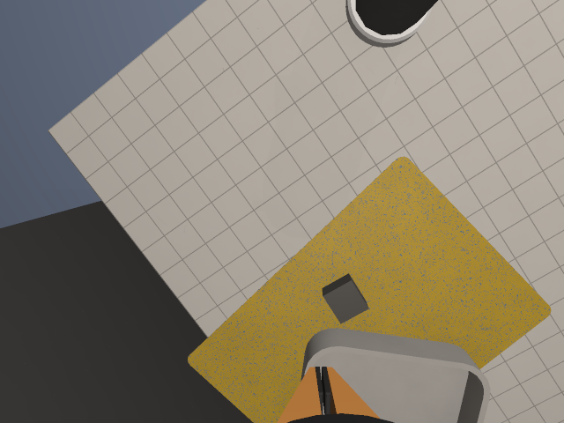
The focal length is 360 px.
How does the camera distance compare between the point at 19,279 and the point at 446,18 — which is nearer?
the point at 446,18

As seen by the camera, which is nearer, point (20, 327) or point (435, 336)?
point (435, 336)

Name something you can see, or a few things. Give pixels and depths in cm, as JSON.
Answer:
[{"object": "block", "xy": [345, 299], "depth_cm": 43.6}, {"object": "tray", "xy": [403, 380], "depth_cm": 47.4}]

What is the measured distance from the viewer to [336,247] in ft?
1.478

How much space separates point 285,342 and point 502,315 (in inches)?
10.90

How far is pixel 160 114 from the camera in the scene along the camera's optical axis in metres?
0.434

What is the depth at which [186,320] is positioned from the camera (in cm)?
106.8

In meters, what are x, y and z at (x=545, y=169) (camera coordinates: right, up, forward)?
(0.306, 0.049, 0.418)

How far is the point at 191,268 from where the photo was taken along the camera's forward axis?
46.8 centimetres

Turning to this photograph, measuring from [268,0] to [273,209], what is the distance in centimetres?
23.8

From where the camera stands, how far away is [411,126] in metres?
0.419

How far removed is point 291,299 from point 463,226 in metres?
0.231

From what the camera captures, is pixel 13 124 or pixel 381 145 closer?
pixel 381 145

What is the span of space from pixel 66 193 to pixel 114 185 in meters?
1.090

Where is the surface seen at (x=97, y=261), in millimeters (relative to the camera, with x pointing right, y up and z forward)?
(-454, -122, 885)

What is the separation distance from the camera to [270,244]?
45.6 centimetres

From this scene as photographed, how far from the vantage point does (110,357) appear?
74.9 cm

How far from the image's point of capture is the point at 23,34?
4.152ft
